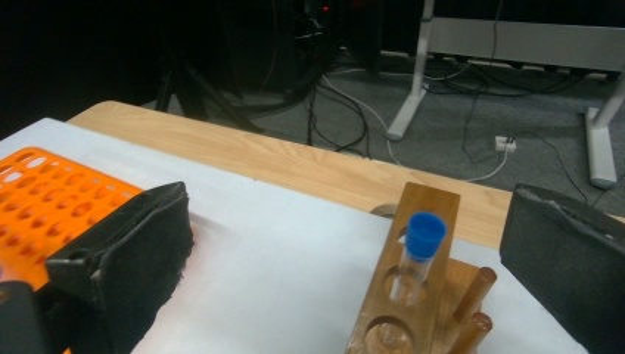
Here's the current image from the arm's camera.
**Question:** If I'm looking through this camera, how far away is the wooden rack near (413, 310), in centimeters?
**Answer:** 15.2 cm

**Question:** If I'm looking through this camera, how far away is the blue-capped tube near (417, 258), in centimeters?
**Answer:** 14.4 cm

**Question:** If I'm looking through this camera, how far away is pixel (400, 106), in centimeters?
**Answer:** 160.8 cm

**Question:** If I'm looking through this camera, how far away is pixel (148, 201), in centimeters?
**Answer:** 7.5 cm

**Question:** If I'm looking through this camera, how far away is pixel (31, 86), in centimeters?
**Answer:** 101.5 cm

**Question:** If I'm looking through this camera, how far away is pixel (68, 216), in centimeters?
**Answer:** 27.1 cm

